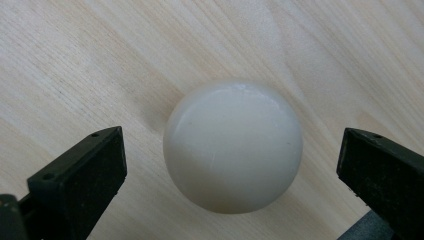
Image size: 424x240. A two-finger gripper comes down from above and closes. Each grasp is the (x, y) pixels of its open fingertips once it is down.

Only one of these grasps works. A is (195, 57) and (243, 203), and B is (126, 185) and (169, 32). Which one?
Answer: A

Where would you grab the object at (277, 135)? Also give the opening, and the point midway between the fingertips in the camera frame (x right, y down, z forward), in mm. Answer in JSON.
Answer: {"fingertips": [[156, 163], [300, 106]], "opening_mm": 87, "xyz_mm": [9, 8, 123]}

